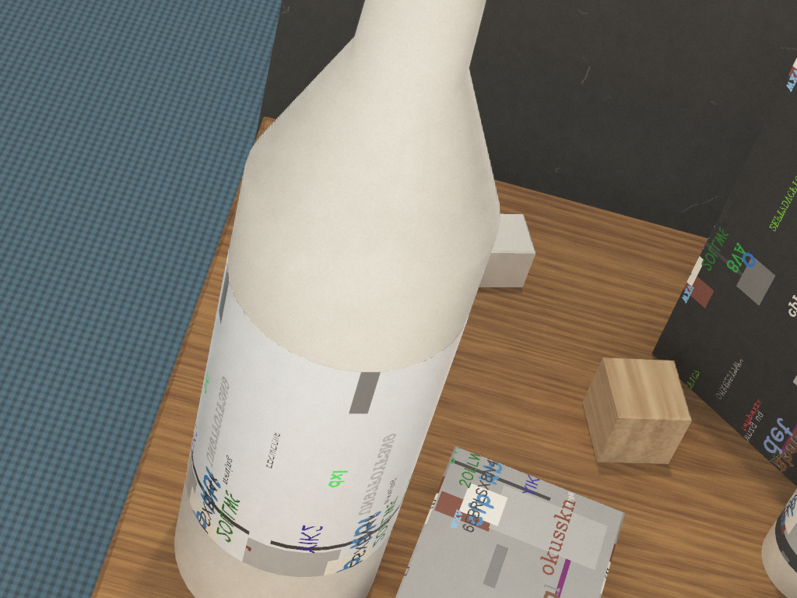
Between the cube at column 636, row 410 and the surface at column 46, row 550, which is at greater depth?
Answer:
surface at column 46, row 550
Is the surface at column 373, row 533 further back in the scene than the surface at column 477, row 67? True or false?
Answer:
False.
I'm wondering how far the surface at column 46, row 550 is from the cube at column 636, row 410. Give it in centimeters. Leave out the unit.
Answer:
86.4
The surface at column 764, row 392 further away than the surface at column 344, row 212? True or false?
Answer:
True.
What's the 3D distance the surface at column 581, row 554 to the surface at column 201, row 341 (centimeters)? Leave out the unit.
Answer:
17.8
